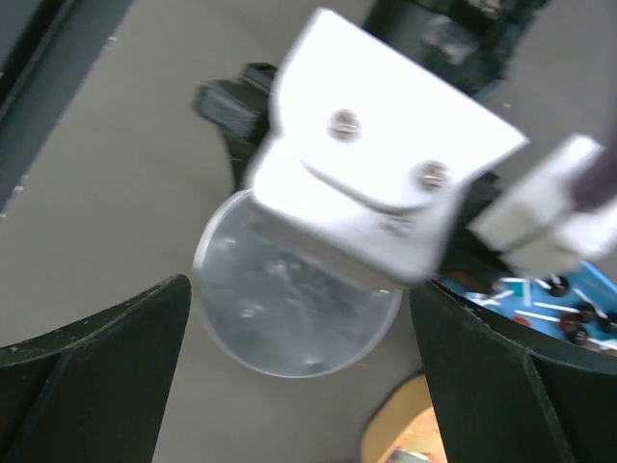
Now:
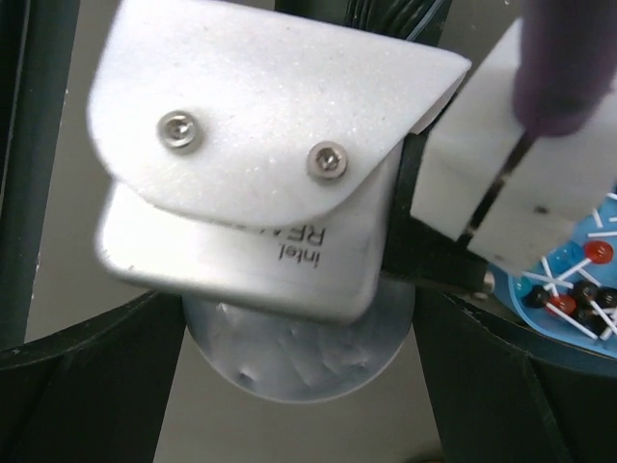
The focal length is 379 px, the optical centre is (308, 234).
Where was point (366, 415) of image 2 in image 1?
[287, 418]
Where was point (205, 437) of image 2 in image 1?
hidden
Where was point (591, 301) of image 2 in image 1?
hidden
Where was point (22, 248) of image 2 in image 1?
[7, 165]
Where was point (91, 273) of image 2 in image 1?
[71, 211]
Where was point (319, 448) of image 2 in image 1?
[234, 439]
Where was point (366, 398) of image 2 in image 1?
[292, 403]
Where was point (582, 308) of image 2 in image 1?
hidden
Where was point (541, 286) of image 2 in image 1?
hidden
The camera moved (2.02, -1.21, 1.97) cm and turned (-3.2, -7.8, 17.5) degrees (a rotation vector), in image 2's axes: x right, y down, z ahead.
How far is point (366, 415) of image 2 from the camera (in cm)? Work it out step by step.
Match in image 1: (287, 418)
Lens distortion: small
With the camera's turn undone = (287, 418) rotated by (3.2, 7.8, -17.5) degrees = (390, 385)
Shift in y = 385 − 415 = -30 px
Pixels from centre = 385 − 234 = 151 px
Depth = (focal length × move down − pixels from centre × move ahead) / shift = (379 × (-1.21) − 151 × 1.97) / (-30) = (-458.59 − 297.47) / (-30) = -756.06 / (-30) = 25.2 cm
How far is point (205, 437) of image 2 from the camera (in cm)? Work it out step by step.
Match in image 1: hidden, so can't triangulate
Estimated depth ≈ 25.9 cm
